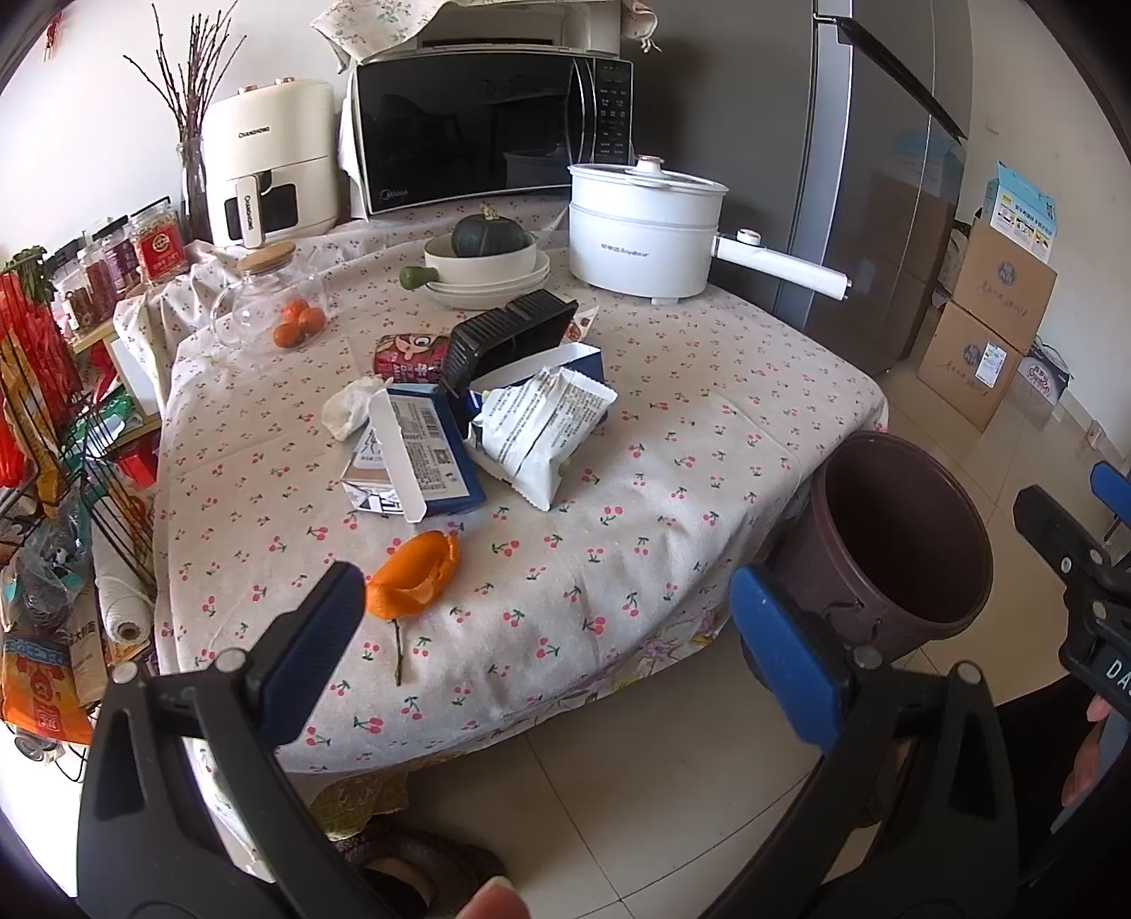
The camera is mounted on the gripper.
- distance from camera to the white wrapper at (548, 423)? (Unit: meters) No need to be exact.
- 0.28 meters
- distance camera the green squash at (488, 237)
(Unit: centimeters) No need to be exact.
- 50 centimeters
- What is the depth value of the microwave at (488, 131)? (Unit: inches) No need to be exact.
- 21 inches
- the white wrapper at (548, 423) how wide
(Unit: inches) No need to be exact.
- 3 inches
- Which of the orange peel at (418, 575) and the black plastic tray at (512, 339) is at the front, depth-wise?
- the orange peel
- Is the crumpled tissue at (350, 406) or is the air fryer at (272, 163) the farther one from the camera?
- the air fryer
